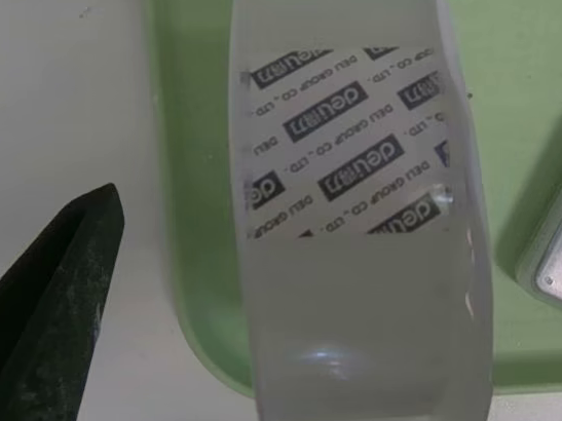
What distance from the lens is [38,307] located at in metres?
0.091

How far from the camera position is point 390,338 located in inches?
3.94

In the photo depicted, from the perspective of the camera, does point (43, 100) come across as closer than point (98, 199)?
No

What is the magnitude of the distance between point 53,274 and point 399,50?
0.203 ft

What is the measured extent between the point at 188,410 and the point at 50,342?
0.131 m

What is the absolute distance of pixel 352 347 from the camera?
0.100m

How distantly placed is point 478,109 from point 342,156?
106 millimetres

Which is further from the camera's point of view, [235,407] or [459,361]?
[235,407]

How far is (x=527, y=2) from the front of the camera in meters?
0.184

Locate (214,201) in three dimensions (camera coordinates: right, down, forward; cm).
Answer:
(-2.0, -0.3, 20.1)

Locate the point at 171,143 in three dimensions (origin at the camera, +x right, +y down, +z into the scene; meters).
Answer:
(-0.032, -0.020, 0.199)

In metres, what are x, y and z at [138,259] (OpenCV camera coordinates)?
(-0.044, 0.015, 0.206)

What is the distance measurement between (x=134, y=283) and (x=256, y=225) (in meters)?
0.119

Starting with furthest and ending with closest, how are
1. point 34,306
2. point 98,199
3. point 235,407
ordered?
point 235,407
point 98,199
point 34,306

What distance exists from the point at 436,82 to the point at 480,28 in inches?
3.85

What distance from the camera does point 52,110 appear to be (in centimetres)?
20.2

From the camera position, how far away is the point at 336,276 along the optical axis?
98 mm

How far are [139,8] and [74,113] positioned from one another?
0.119 ft

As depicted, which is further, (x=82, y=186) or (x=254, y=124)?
(x=82, y=186)

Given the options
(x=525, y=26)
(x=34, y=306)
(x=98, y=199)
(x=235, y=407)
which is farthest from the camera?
(x=235, y=407)

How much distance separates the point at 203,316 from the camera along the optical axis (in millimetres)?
206

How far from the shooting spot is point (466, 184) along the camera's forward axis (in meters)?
0.097

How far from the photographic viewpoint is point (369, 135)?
0.098 metres
